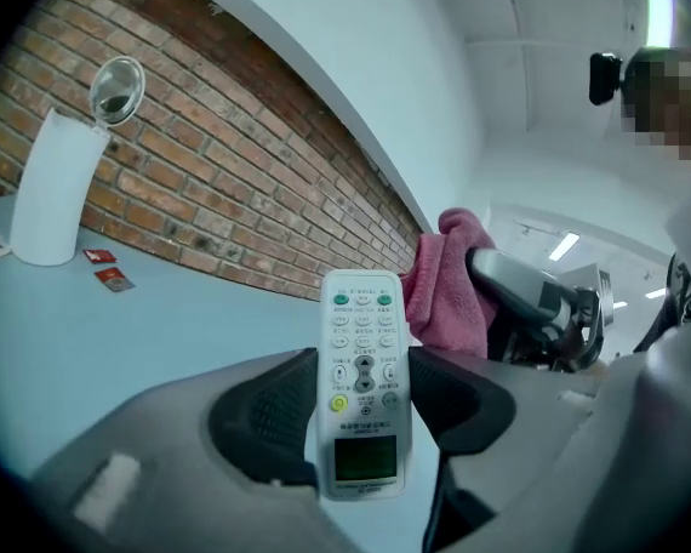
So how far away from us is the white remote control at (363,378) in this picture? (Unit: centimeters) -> Around 8.6cm
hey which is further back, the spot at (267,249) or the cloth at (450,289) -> The spot at (267,249)
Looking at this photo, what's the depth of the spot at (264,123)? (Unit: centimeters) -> Around 41.2cm
